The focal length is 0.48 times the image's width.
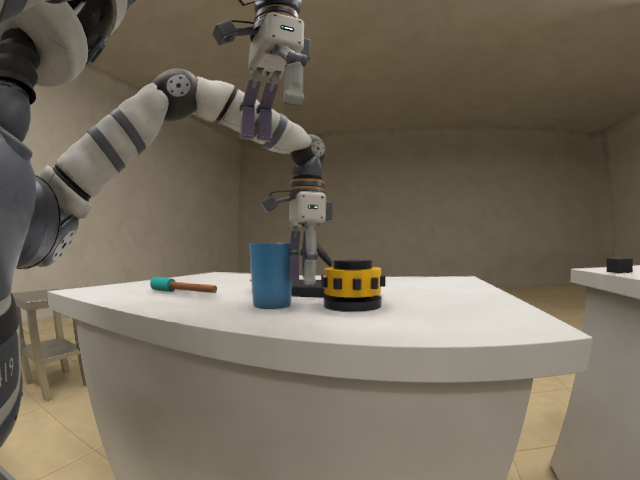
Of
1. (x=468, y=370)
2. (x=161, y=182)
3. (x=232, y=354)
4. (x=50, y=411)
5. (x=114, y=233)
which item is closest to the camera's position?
(x=468, y=370)

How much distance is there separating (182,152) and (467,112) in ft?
18.495

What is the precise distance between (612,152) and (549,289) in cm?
365.7

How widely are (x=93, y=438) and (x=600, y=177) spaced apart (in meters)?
8.916

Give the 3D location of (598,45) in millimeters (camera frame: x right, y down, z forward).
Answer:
(3700, -2584, 2317)

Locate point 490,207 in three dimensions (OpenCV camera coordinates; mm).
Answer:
(3595, -685, 5834)

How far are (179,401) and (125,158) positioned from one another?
1.566 ft

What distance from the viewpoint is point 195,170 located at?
5835mm

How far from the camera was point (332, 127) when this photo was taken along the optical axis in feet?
21.450

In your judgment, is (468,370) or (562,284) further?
(562,284)

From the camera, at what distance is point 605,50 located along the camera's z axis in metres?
2.343

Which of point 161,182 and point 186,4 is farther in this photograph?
point 161,182

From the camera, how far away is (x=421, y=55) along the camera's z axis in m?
3.597

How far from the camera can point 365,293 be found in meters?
0.575

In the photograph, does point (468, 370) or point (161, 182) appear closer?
point (468, 370)

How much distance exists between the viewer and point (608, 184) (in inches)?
193.51

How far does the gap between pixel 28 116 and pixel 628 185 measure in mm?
8002

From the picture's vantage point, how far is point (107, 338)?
60.2 cm

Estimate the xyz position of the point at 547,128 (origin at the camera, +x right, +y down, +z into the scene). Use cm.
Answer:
(517.2, -253.5, 539.8)

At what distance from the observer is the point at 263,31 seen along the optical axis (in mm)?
322

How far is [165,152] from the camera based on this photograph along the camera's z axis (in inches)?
195.37

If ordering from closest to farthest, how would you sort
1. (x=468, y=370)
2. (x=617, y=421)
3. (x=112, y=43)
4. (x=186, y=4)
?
(x=468, y=370) → (x=617, y=421) → (x=186, y=4) → (x=112, y=43)

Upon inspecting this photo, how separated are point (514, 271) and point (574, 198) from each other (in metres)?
2.258
